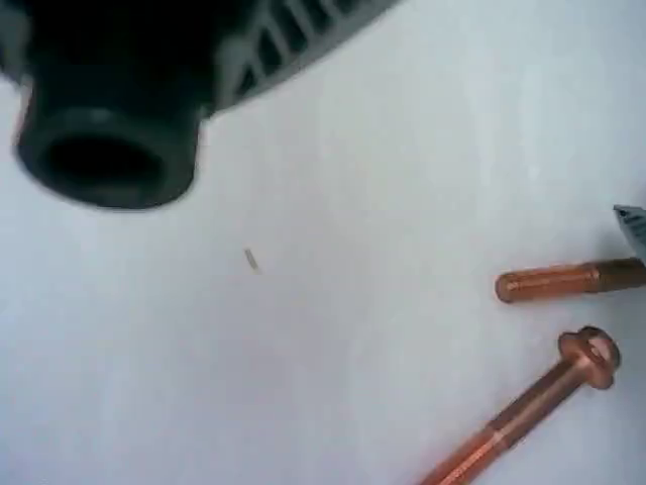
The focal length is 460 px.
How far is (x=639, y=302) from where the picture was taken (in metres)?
0.223

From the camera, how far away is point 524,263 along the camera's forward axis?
23.8cm

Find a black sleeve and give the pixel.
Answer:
(106, 137)
